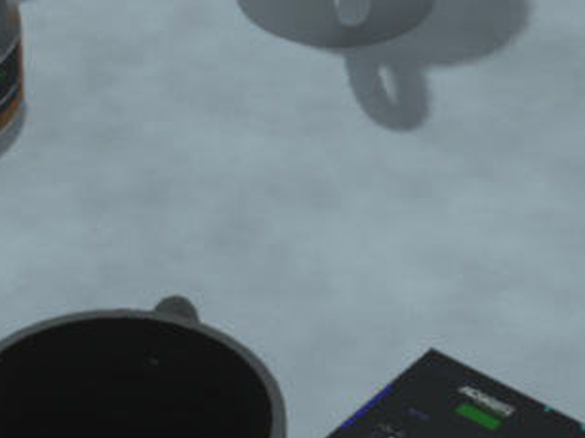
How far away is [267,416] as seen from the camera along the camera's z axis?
2.183 ft

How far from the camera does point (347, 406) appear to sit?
793 millimetres

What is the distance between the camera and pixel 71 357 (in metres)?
0.69

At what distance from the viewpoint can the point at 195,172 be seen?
34.64 inches

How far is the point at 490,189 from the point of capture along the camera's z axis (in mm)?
876
